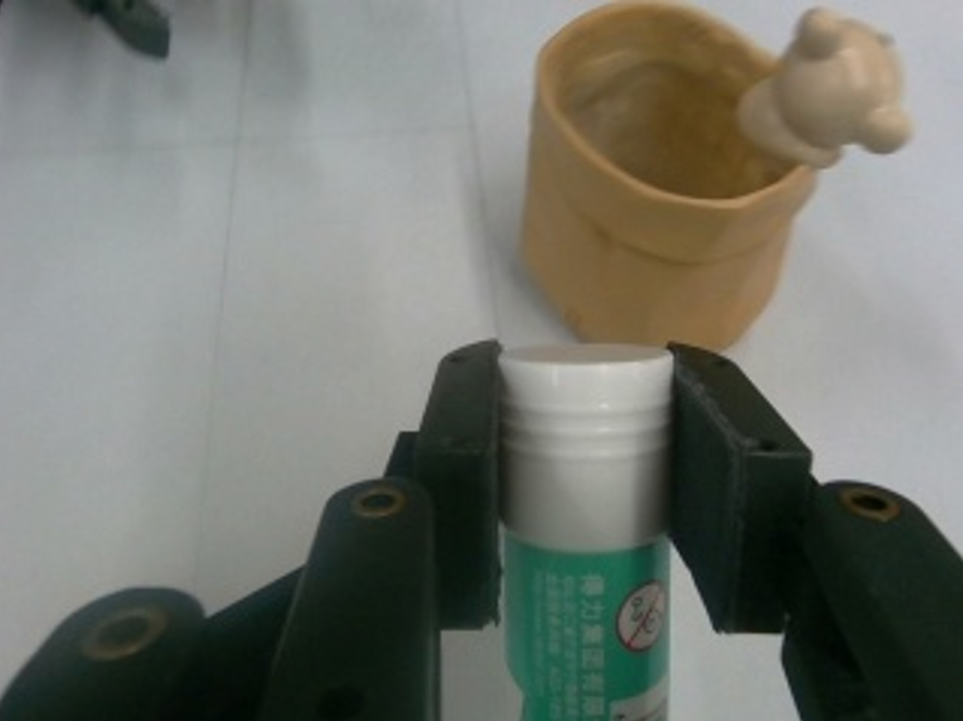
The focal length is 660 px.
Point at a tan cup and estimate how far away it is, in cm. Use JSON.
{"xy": [659, 203], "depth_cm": 15.0}
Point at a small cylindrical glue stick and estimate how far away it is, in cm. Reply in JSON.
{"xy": [584, 408], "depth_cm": 8.4}
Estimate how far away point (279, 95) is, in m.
0.267
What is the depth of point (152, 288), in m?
0.222
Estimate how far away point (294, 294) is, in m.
0.224
